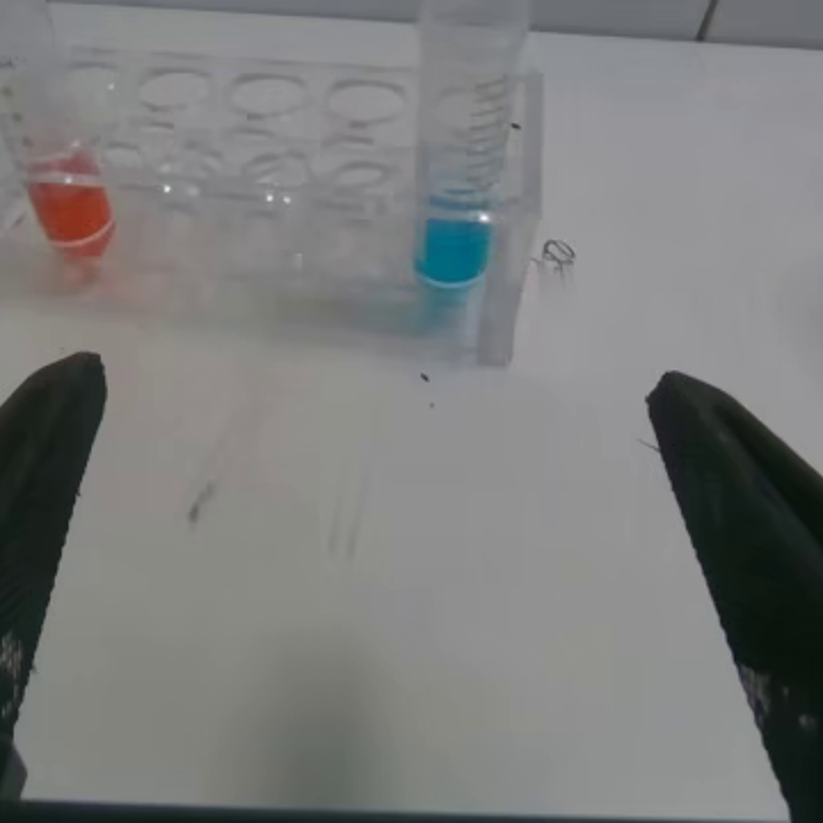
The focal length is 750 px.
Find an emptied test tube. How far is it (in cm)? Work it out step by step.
Position in the image: (453, 184)
Endpoints: (416, 142), (506, 144)
Size in the image = √((506 - 416)² + (144 - 142)²) = 90 px
Physical size ≈ 2.7 cm
Depth = focal length · physical size / size in the image = 750 · 2.7 / 90 = 22.5 cm
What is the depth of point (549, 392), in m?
0.277
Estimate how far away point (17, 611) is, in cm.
8.8
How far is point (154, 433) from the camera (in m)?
0.272
